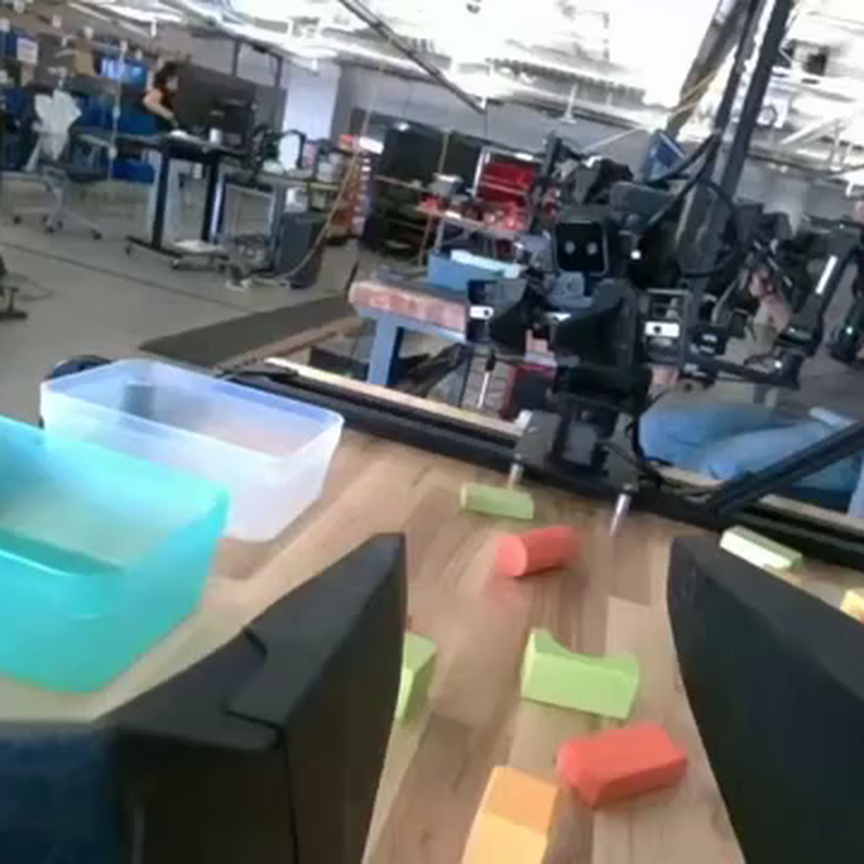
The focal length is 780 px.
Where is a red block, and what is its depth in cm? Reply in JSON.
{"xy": [622, 764], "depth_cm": 37.2}
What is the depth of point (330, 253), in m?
4.710
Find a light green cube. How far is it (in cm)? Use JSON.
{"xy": [579, 682], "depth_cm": 42.4}
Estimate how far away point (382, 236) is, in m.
4.625
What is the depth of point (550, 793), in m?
0.317
